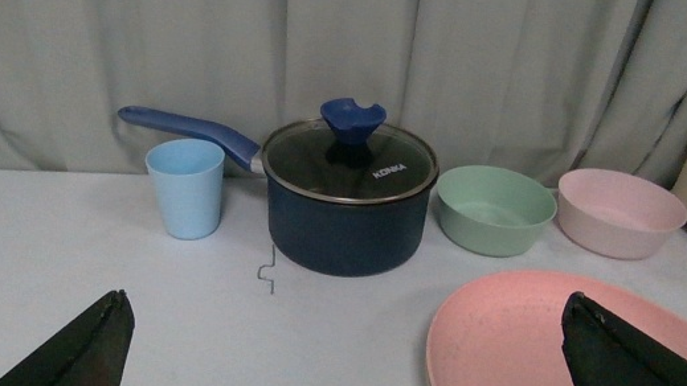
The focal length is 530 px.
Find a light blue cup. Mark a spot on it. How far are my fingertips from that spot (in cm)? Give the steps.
Where the fingertips would meet: at (334, 296), depth ≈ 10.2 cm
Light blue cup: at (187, 216), depth ≈ 51.9 cm
Forward = object depth - fingertip depth = 51.9 - 10.2 = 41.7 cm
Right of the fingertips ≈ -10.8 cm
Down from the fingertips ≈ 0.9 cm
Straight-line distance = √(forward² + right² + down²) = √(41.7² + (-10.8)² + 0.9²) = 43.1 cm
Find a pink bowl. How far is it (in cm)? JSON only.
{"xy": [637, 204], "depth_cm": 58.0}
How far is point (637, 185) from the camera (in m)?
0.58
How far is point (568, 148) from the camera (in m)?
0.60
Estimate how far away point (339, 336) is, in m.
0.43
